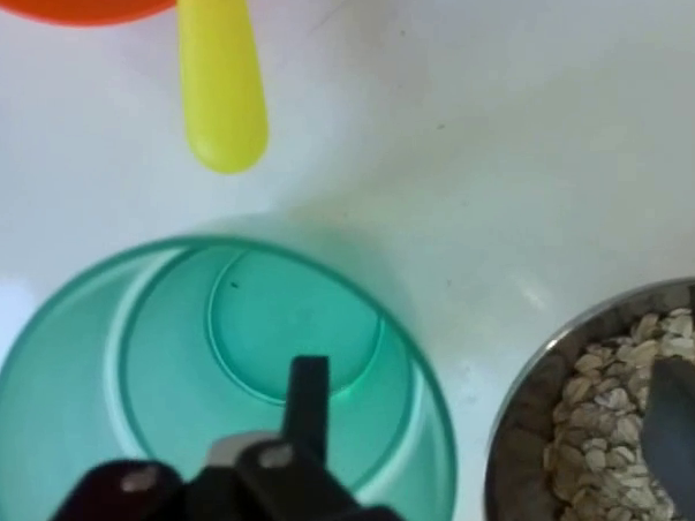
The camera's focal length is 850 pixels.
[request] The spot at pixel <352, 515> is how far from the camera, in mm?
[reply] 100 millimeters.
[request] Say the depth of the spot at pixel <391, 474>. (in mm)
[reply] That's 269 millimeters.
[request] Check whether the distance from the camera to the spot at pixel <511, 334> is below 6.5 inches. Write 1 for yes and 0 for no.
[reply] 0
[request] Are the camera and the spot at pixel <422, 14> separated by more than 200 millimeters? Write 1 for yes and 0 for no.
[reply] 1
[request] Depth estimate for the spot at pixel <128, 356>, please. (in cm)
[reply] I'd say 27.2 centimeters.
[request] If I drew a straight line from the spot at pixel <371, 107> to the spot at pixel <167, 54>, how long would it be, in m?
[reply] Estimated: 0.069 meters.
